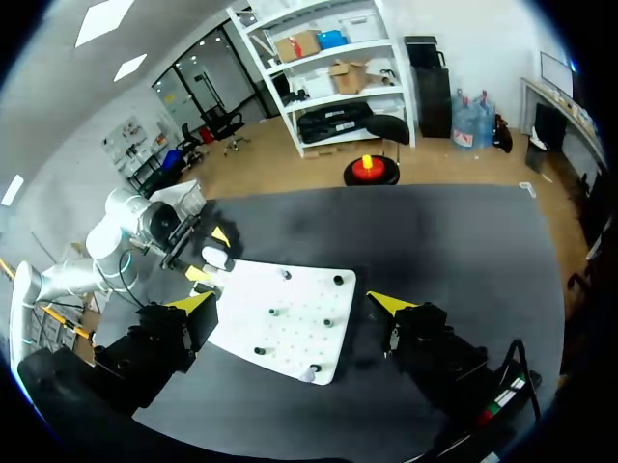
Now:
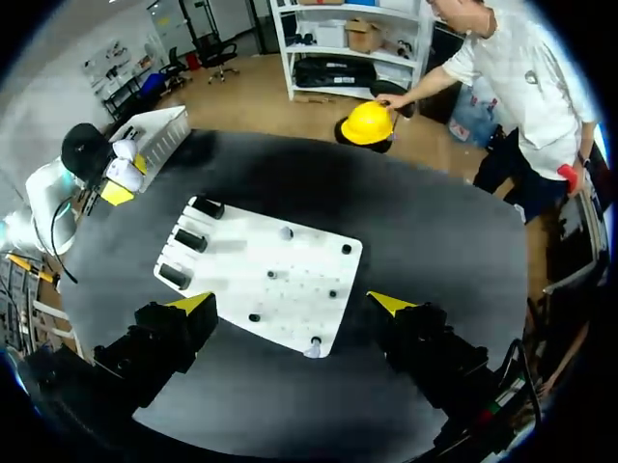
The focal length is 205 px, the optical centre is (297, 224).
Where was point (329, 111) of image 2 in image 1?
[340, 160]
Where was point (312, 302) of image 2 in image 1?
[311, 333]
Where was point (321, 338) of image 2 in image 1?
[320, 365]
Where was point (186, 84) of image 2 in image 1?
[204, 158]
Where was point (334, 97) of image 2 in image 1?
[341, 145]
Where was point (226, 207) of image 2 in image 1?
[235, 261]
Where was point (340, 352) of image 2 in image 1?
[341, 380]
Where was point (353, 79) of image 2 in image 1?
[353, 123]
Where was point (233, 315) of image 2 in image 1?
[241, 351]
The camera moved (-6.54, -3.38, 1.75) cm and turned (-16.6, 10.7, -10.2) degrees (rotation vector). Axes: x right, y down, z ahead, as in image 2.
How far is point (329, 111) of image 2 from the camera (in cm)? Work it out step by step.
Match in image 1: (340, 160)
Lens distortion: too large to triangulate
Depth ≈ 160.4 cm
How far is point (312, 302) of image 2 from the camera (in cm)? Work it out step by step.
Match in image 1: (311, 333)
Lens distortion: too large to triangulate
Depth ≈ 23.9 cm
